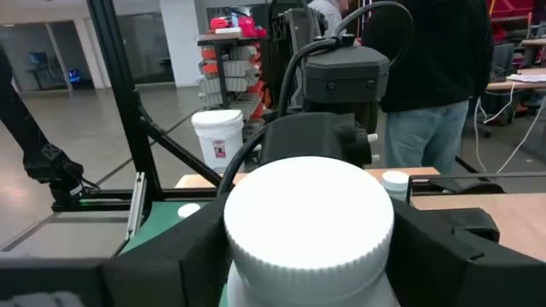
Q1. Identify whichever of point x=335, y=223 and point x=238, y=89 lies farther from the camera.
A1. point x=238, y=89

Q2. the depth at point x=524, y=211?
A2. 356 mm

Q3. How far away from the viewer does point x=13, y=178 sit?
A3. 2935 mm

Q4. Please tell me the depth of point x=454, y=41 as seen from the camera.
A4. 896 mm

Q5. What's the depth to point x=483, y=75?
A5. 989 mm

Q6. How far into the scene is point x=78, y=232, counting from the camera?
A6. 2035 mm

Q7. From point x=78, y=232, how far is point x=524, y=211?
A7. 2498 mm

